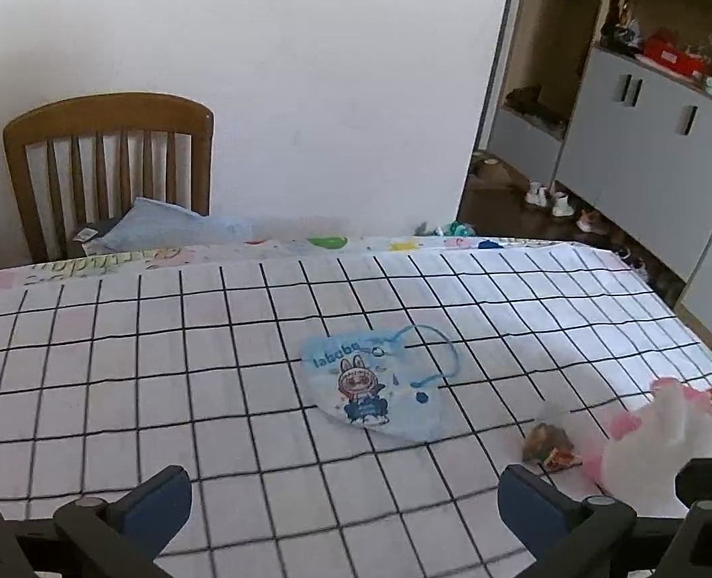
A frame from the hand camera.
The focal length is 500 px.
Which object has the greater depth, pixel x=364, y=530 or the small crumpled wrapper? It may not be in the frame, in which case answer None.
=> The small crumpled wrapper.
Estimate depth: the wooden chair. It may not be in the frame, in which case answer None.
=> 96 cm.
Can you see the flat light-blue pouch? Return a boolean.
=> True
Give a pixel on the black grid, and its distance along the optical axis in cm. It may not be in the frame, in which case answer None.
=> x=83, y=374, 33 cm
